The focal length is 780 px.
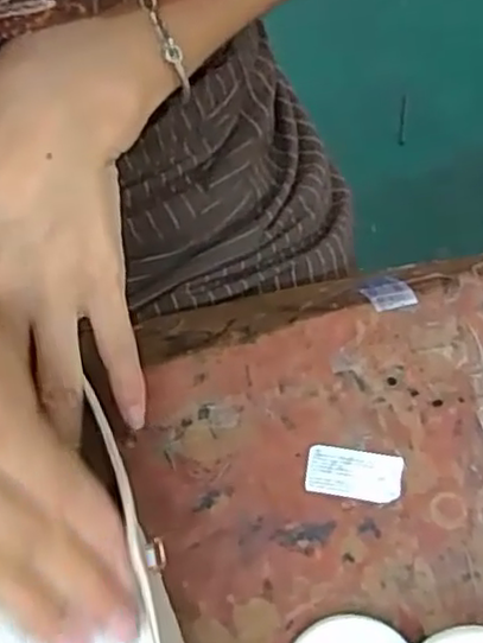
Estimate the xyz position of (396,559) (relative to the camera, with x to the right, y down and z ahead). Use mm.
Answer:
(64, 98, 316)

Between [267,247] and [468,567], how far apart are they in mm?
198

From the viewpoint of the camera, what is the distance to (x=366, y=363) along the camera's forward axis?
0.345 meters

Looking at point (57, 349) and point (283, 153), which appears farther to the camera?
point (283, 153)

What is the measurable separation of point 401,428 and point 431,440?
0.013 meters

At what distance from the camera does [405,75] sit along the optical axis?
1.259 metres

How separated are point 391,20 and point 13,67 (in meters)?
1.146

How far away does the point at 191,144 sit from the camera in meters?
0.391

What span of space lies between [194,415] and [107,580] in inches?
3.55

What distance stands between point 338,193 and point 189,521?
0.247 m

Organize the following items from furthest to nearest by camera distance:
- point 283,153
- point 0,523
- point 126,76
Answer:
1. point 283,153
2. point 126,76
3. point 0,523

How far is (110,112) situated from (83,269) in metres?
0.059

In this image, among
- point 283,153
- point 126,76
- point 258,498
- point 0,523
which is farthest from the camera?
point 283,153

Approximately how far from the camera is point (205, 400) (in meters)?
0.339

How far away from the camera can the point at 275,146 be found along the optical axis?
460 millimetres

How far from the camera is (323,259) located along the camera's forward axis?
44.2 centimetres

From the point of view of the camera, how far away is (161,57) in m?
0.299

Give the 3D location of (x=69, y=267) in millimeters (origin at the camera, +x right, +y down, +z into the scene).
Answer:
(-63, -20, 291)

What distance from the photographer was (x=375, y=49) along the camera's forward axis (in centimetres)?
127.5

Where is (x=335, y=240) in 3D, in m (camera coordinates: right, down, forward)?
(0.055, -0.047, 0.456)

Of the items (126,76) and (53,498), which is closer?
(53,498)

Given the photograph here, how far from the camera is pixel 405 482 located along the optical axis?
327mm
